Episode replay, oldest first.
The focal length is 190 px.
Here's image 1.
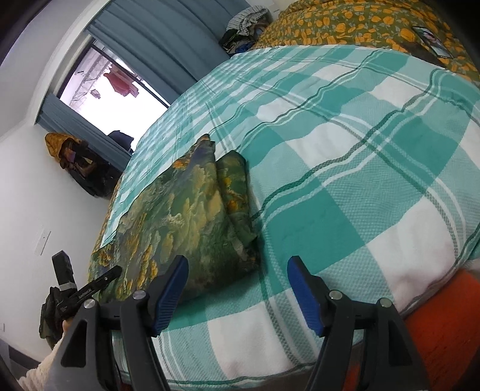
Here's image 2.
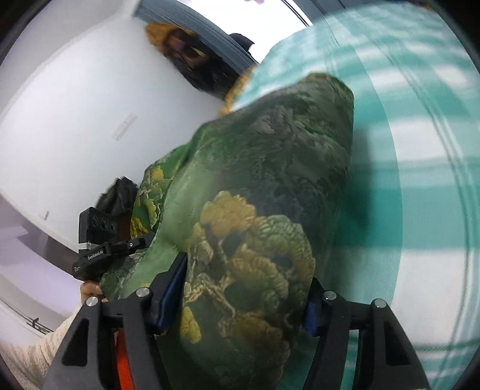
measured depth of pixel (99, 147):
1331 millimetres
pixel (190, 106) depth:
1955 millimetres
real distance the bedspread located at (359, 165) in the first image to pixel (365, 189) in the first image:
26 millimetres
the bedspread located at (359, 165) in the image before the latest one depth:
134 millimetres
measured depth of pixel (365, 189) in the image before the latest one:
122 millimetres
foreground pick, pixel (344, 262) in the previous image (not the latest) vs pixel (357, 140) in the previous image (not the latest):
pixel (344, 262) in the previous image (not the latest)
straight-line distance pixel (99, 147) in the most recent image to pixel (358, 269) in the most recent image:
1963 millimetres
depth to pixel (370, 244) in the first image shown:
101 millimetres
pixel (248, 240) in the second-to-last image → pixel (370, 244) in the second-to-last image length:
100 millimetres
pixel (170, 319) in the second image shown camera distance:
72 millimetres
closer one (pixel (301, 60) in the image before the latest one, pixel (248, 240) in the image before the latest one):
pixel (248, 240) in the image before the latest one
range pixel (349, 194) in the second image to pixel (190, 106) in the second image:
2263 millimetres
